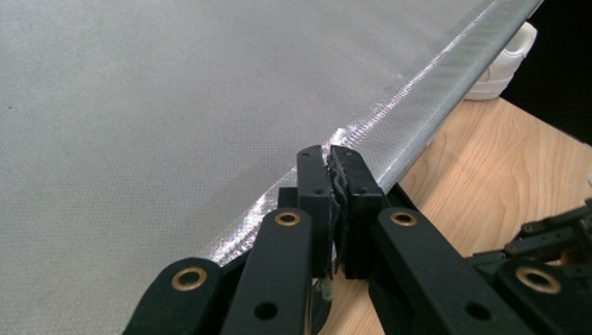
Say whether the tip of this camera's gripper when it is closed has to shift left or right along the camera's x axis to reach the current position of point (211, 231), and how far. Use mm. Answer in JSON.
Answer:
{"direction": "left", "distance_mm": 39}

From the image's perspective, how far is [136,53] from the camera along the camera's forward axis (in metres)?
0.149

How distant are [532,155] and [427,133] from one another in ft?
1.286

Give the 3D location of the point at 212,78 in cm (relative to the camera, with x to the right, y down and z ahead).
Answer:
(-4.0, -4.3, 14.7)

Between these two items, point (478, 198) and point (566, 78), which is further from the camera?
point (566, 78)

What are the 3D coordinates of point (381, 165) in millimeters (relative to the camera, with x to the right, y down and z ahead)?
(33, -1, 118)

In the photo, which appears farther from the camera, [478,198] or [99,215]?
[478,198]

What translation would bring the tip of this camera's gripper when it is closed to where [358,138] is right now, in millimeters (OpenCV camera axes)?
(18, -15, 24)

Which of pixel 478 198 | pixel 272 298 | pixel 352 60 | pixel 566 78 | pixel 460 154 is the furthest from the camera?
pixel 566 78

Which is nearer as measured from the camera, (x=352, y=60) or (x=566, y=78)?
(x=352, y=60)

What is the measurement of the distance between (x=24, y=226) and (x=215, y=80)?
93 millimetres

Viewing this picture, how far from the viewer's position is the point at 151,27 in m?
0.161

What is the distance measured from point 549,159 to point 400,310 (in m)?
0.487

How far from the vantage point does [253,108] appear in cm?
13.9

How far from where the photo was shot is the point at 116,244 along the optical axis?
0.319 feet

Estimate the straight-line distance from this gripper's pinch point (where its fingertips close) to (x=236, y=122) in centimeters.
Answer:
4.8

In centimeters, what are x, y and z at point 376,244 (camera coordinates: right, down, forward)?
(2.0, 1.9, 7.6)

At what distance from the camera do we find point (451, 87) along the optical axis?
157mm

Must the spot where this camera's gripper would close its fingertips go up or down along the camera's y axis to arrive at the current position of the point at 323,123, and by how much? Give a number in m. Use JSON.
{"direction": "up", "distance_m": 0.022}

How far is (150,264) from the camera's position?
9.5 centimetres

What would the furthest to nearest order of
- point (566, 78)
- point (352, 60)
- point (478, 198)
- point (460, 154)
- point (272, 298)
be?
point (566, 78)
point (460, 154)
point (478, 198)
point (352, 60)
point (272, 298)

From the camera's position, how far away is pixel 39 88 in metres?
0.129

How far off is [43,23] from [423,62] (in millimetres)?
202

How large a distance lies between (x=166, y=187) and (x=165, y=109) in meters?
0.040

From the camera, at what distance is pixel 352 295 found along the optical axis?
0.283 metres

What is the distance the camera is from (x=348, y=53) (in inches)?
6.80

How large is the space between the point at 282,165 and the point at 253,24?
0.099 metres
